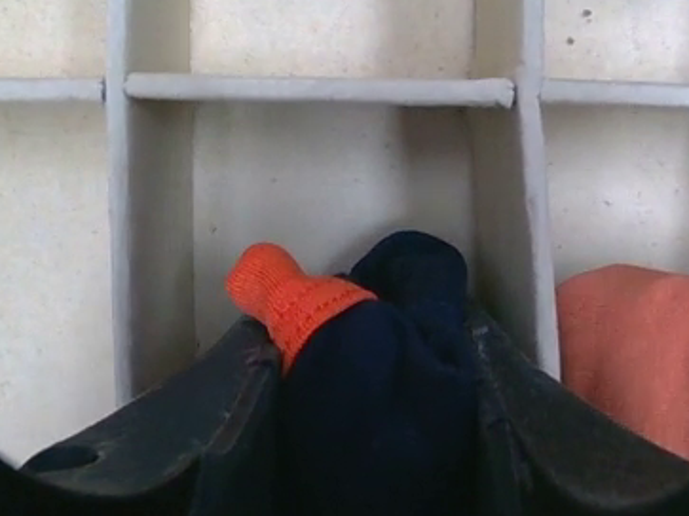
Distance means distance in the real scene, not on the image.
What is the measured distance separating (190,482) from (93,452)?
0.048 ft

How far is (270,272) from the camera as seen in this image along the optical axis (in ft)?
0.431

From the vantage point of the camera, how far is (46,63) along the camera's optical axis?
0.158 meters

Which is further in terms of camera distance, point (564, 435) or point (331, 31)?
point (331, 31)

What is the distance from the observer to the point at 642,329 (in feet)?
0.415

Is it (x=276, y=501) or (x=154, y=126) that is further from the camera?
(x=154, y=126)

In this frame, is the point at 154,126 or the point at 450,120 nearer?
the point at 154,126

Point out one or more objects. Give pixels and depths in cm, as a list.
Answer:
- navy underwear [386,408]: 11.3 cm

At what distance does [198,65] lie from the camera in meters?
0.156

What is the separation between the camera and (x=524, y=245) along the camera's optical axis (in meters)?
0.125

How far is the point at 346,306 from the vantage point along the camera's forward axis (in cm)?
12.1

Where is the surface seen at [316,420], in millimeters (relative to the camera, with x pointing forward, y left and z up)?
(114, 4, -22)

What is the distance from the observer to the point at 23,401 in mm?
172

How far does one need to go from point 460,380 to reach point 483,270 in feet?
0.139

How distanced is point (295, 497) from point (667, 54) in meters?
0.106

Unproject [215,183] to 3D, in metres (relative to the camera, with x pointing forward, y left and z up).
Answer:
(0.161, 0.025, 0.015)

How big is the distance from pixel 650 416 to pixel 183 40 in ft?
0.335

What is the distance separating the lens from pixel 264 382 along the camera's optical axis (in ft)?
0.330
